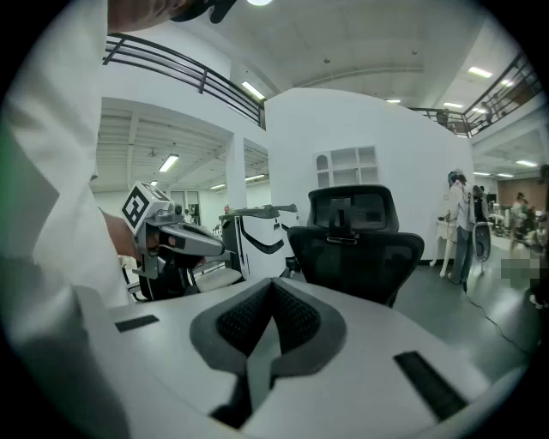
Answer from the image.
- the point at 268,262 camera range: 1.379 m.
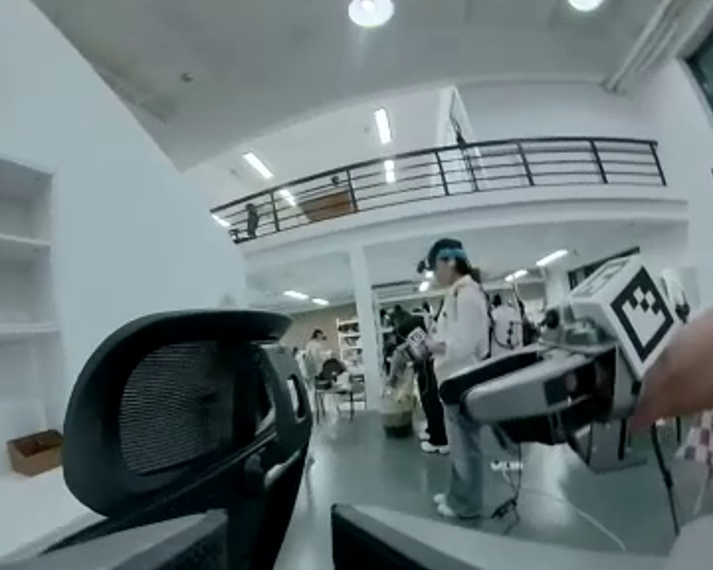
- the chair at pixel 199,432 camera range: 0.230 m.
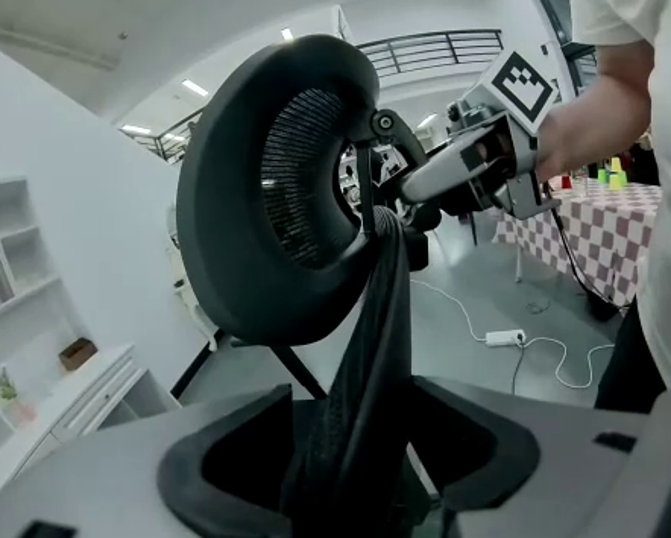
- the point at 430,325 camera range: 1.527 m.
